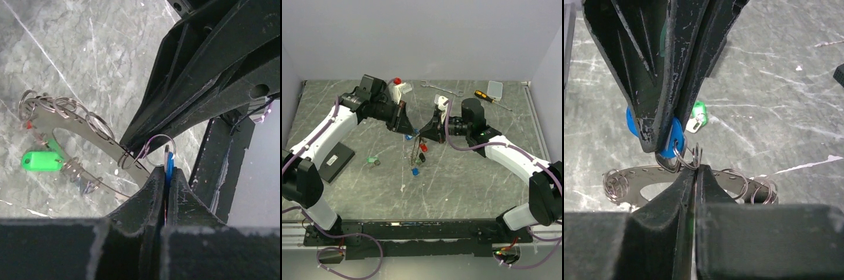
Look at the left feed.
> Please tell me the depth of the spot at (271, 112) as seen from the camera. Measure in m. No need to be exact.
0.63m.
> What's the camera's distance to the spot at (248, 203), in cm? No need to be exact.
55cm.
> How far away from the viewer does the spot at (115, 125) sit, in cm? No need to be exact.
39cm.
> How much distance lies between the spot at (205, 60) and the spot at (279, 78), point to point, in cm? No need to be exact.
4cm.
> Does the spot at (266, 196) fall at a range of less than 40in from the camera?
Yes.
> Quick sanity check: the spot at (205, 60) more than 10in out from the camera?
No.
